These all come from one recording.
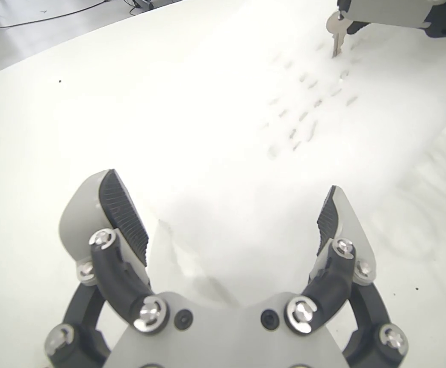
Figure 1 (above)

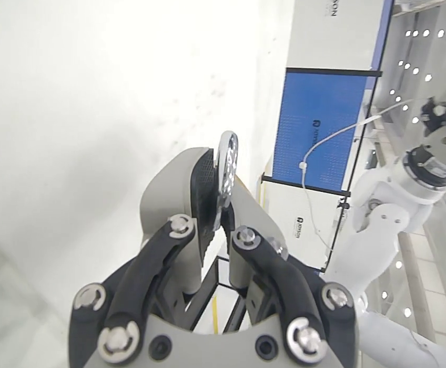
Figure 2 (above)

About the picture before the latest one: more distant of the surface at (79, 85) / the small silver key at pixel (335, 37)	surface at (79, 85)
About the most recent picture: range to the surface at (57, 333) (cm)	12.7
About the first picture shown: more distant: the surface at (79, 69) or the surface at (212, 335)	surface at (79, 69)
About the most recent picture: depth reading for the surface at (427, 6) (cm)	784.9
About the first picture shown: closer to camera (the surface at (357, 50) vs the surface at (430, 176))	surface at (357, 50)
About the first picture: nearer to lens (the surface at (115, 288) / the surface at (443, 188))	surface at (115, 288)
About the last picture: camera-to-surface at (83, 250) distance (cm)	13.0
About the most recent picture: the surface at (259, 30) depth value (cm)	30.8
